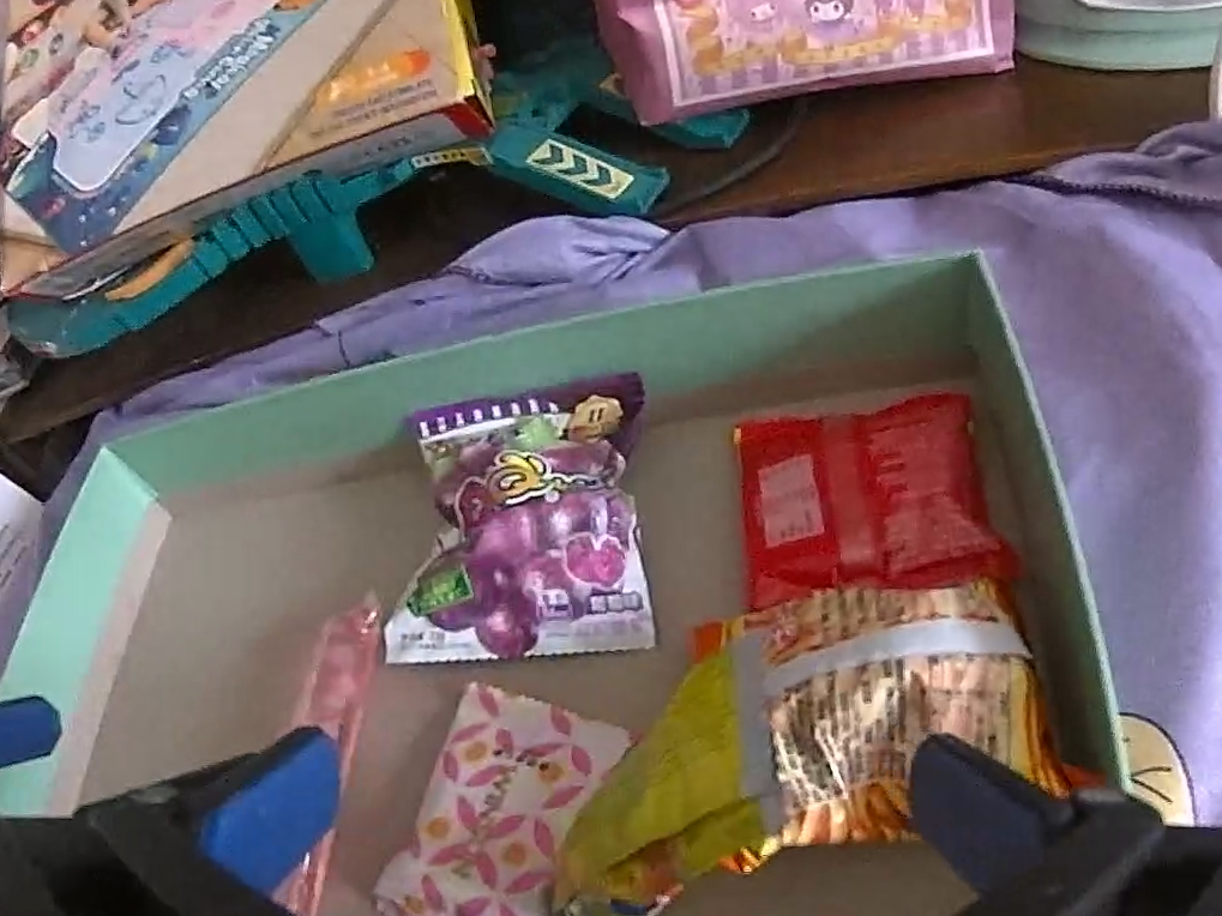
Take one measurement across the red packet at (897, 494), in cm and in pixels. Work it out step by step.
Physical size ≈ 7.7 cm
Endpoints: (741, 515), (982, 484)
Size in the image = √((982 - 741)² + (515 - 484)²) = 243 px
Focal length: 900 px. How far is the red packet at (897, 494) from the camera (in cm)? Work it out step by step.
Distance = focal length × physical size / size in the image = 900 × 7.7 / 243 = 28.5 cm
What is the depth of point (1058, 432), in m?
0.28
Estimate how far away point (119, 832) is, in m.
0.08
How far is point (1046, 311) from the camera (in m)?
0.31
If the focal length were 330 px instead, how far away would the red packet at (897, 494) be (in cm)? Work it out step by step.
Distance = focal length × physical size / size in the image = 330 × 7.7 / 243 = 10.5 cm
